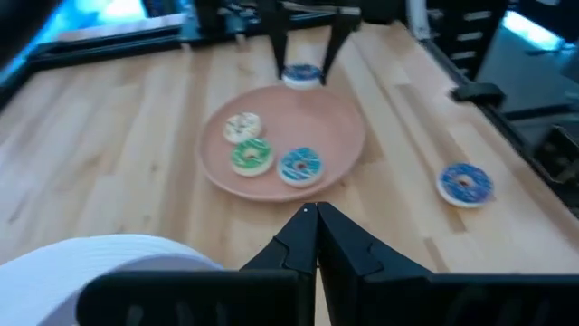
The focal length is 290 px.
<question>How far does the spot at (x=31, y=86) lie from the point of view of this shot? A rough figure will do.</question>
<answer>approx. 54 cm</answer>
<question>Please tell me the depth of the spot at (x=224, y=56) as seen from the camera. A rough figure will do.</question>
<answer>approx. 54 cm</answer>
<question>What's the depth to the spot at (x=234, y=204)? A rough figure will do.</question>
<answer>approx. 32 cm</answer>
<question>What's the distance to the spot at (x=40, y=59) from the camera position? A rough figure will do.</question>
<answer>approx. 58 cm</answer>
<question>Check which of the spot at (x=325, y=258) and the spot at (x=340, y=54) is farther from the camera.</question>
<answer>the spot at (x=340, y=54)</answer>
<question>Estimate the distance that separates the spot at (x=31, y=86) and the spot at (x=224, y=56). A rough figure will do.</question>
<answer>approx. 37 cm</answer>
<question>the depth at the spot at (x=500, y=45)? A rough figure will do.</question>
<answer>approx. 198 cm</answer>
